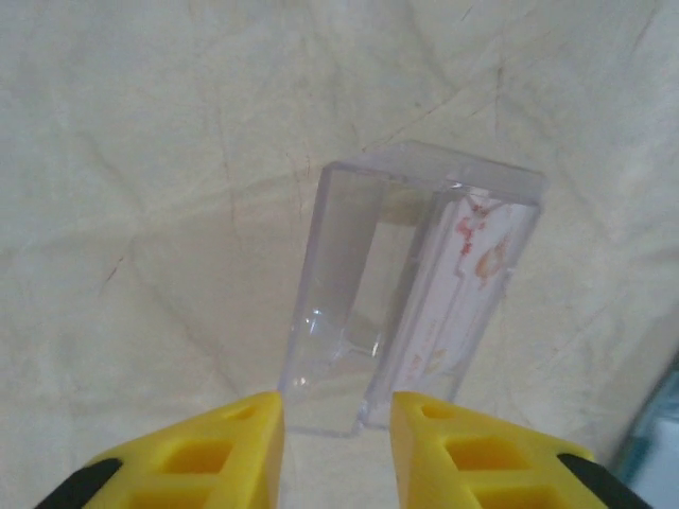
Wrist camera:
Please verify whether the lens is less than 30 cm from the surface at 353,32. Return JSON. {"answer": true}
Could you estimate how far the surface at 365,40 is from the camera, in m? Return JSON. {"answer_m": 0.155}
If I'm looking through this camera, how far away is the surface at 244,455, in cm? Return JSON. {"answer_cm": 6.4}
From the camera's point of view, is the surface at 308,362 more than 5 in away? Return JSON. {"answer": true}
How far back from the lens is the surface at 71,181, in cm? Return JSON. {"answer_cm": 19.5}
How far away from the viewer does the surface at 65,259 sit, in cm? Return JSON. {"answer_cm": 21.4}
